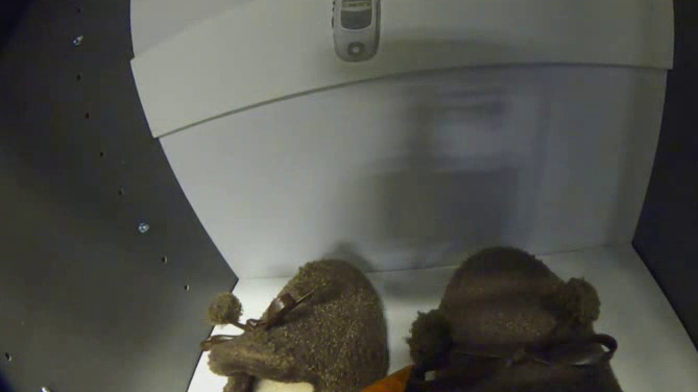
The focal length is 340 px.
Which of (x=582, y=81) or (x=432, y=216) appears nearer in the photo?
(x=582, y=81)

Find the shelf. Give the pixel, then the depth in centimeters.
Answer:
(409, 44), 15.7 centimeters

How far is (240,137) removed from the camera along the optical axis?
21.3 cm

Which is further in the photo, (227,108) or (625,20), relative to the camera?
(227,108)

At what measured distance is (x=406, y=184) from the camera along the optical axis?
0.206 m

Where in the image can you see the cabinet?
[86,180]

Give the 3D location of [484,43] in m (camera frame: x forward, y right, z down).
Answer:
(0.146, 0.060, -0.090)

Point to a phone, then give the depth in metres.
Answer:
[356,21], 0.156 metres

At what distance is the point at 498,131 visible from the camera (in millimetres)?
171

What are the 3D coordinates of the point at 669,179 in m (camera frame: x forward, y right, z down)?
(0.131, 0.177, -0.016)

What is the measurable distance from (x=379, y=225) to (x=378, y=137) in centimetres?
7.3

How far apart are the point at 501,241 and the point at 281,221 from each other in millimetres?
159

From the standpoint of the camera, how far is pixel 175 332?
222 mm

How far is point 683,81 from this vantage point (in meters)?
0.101

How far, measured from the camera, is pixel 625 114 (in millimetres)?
140

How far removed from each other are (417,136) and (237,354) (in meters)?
0.155

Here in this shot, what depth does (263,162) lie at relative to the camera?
8.68 inches

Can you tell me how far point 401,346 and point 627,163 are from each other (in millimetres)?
193

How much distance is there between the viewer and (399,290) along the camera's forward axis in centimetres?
23.4

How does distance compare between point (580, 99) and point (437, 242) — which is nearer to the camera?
point (580, 99)
